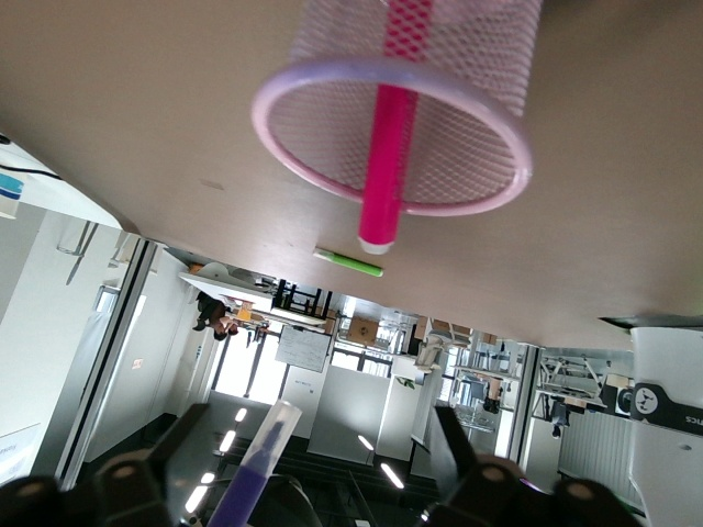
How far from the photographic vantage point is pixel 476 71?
0.370 ft

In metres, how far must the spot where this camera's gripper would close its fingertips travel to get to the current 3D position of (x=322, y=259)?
0.649

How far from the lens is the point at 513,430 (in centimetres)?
125.7

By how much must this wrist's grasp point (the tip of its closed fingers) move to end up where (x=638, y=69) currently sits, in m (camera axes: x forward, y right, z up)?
(0.033, 0.144, 0.151)

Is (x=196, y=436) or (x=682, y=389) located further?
(x=682, y=389)

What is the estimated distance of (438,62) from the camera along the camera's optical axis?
11.1 centimetres

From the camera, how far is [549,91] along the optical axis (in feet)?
0.741

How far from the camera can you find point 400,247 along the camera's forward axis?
0.595 meters

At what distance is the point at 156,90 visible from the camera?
13.14 inches

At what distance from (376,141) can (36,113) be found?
1.560 ft

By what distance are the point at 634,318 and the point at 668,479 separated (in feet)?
0.719

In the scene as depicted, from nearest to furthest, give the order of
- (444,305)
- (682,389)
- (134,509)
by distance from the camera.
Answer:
1. (134,509)
2. (682,389)
3. (444,305)

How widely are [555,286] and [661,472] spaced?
10.97 inches

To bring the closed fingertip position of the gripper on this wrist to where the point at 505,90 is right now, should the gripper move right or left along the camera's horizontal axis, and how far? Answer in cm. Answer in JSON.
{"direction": "right", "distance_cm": 5.3}

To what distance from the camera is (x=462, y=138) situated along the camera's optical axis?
0.480ft

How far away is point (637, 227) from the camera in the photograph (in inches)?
13.82

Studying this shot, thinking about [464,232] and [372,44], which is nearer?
[372,44]

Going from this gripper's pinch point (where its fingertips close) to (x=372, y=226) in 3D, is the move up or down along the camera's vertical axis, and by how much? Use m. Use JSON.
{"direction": "up", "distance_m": 0.074}

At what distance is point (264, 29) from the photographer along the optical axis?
0.235 meters

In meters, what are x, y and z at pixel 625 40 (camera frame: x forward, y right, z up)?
(0.184, 0.118, 0.098)

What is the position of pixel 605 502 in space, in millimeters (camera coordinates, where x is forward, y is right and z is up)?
(96, 58, -54)

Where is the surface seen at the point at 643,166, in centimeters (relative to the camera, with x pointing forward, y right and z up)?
(26.8, 18.4, 6.3)

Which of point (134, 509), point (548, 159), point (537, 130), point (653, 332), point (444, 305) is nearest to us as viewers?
point (134, 509)

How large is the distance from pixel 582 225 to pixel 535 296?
31.5 centimetres

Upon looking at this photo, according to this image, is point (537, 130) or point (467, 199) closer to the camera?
point (467, 199)

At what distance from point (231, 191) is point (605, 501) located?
517 millimetres

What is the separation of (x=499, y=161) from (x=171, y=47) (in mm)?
239
